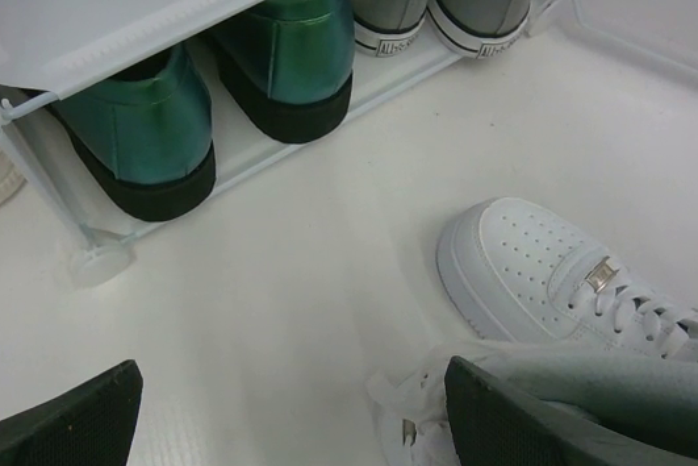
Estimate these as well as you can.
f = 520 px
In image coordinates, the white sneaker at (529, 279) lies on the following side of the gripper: right.
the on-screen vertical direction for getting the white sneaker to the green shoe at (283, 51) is up
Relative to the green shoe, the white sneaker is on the right in the image.
